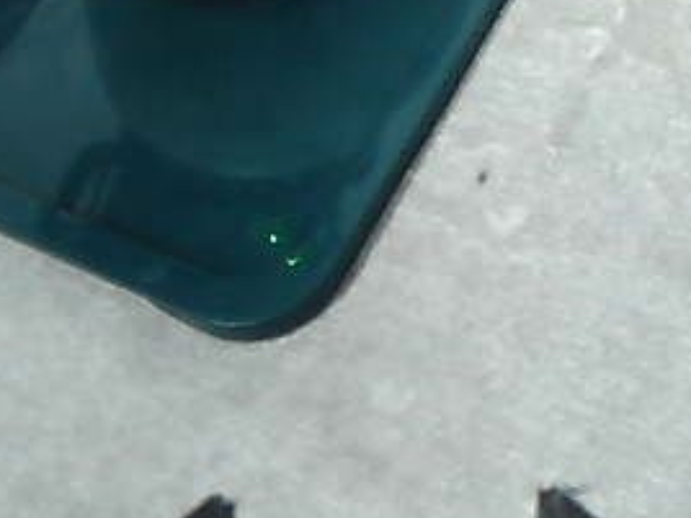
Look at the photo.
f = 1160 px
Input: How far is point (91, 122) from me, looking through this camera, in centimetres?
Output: That's 31.4 cm.
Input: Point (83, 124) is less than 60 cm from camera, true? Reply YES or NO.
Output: YES
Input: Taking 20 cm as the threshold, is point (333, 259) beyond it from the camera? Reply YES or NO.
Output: YES
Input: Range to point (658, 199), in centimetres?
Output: Approximately 26.9 cm.
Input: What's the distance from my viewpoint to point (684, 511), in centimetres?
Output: Its depth is about 23.7 cm.
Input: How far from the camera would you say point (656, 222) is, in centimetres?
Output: The depth is 26.6 cm.
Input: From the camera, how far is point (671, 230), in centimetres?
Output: Looks like 26.5 cm.
